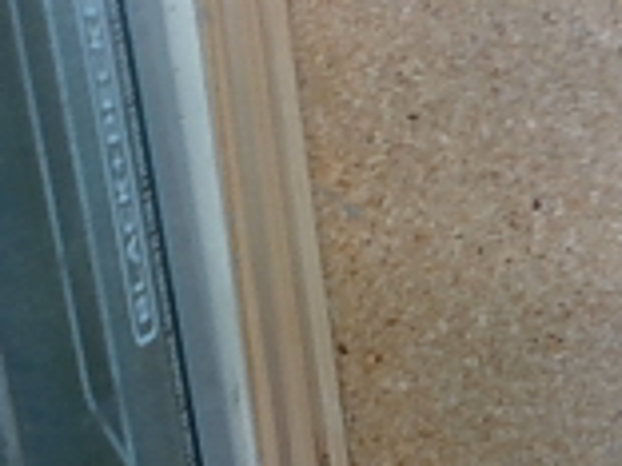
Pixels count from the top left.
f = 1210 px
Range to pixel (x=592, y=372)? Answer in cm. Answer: 27.6
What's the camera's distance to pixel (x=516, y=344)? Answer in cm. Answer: 28.0
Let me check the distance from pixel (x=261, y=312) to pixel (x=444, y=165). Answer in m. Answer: 0.063
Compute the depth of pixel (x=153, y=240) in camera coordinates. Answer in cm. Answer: 21.6
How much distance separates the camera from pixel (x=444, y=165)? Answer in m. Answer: 0.279
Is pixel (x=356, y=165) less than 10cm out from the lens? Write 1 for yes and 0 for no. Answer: 0
